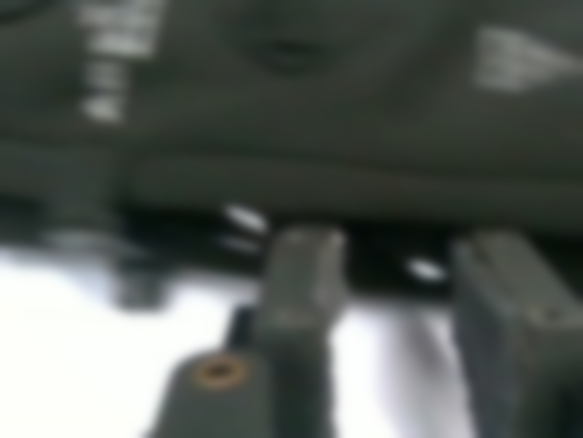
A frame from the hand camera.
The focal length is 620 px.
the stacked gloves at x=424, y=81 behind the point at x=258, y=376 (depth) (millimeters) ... 39
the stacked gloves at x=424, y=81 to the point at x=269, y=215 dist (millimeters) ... 37
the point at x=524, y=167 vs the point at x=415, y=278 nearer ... point at x=524, y=167
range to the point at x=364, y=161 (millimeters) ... 108
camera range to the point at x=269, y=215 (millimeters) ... 117
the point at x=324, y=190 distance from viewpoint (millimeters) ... 110
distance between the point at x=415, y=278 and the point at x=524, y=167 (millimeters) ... 41
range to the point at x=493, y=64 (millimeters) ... 106
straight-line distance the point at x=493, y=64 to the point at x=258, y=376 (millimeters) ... 69
